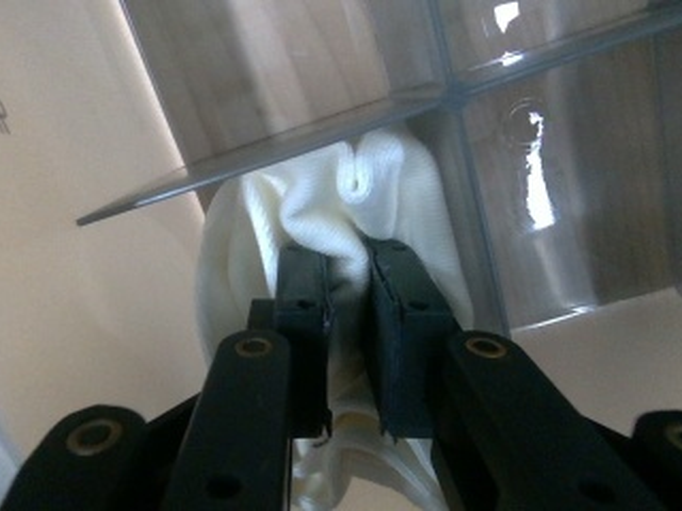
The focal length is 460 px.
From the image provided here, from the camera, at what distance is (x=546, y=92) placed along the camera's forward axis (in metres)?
0.115

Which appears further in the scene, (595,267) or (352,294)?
(595,267)

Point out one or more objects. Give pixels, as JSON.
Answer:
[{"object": "clear divider wall", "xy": [293, 145]}, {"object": "white knitted cloth", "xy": [314, 213]}]

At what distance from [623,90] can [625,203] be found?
2.8cm

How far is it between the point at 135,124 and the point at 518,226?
3.99 inches

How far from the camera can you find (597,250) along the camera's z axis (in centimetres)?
12.9

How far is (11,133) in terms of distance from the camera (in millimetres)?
109

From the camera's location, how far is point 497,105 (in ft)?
0.376

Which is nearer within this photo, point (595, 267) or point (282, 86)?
point (282, 86)

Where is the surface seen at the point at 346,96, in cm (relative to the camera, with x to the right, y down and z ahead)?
(0.1, -3.8, 11.2)

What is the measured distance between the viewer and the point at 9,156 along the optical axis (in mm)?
111

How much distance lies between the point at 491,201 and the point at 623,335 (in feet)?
0.188

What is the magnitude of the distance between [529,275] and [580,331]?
0.024 meters

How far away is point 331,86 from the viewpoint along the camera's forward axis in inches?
4.35

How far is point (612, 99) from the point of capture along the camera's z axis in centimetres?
11.6

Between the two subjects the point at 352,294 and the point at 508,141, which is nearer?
the point at 352,294

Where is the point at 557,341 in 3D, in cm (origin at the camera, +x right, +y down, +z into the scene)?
(6.1, 2.4, 13.8)

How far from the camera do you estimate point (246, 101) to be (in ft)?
0.362
